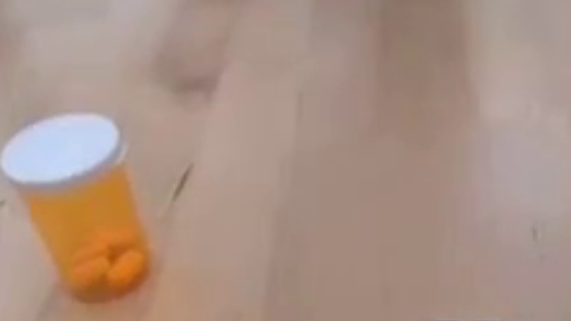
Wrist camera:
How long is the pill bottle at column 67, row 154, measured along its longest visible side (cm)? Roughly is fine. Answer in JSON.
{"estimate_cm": 8}
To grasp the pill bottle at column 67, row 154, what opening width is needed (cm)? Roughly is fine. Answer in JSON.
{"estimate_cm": 4}
